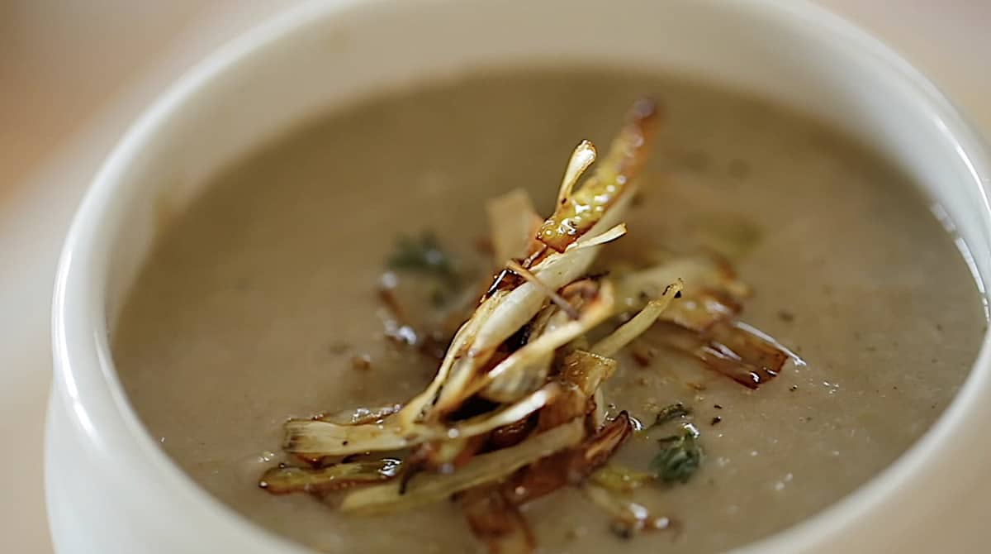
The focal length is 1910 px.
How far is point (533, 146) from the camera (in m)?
0.292
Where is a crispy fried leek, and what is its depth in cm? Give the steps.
Pixel: (397, 434)
Edges: (282, 446), (560, 392)
Apparent size = sqrt((560 - 282)^2 + (446 - 392)^2) = 283 px
Actual size: about 3.3 cm
Distance = focal length * actual size / apparent size = 1910 * 3.3 / 283 = 22.3 cm
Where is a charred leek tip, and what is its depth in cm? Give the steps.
Pixel: (464, 475)
Edges: (345, 513), (583, 433)
Apparent size = sqrt((583 - 345)^2 + (513 - 433)^2) = 251 px
Actual size: about 2.9 cm
Distance = focal length * actual size / apparent size = 1910 * 2.9 / 251 = 22.1 cm
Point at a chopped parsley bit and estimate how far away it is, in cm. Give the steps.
Pixel: (426, 262)
Edges: (396, 239), (456, 286)
Apparent size = sqrt((456 - 396)^2 + (286 - 239)^2) = 76 px
Actual size: about 1.1 cm
Distance = focal length * actual size / apparent size = 1910 * 1.1 / 76 = 27.6 cm
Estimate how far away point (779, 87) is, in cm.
28.8
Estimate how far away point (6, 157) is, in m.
0.334
